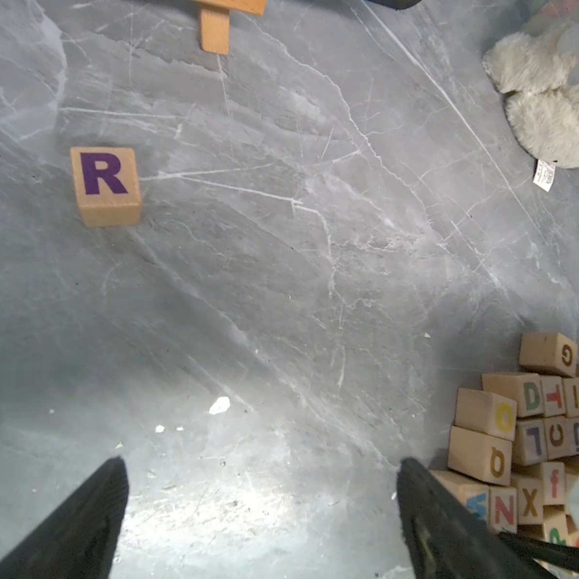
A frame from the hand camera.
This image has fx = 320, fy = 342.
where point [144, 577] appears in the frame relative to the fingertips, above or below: below
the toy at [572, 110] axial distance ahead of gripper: 0.278 meters
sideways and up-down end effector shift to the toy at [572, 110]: 0.285 meters right, 0.093 meters up
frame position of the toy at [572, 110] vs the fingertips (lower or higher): higher
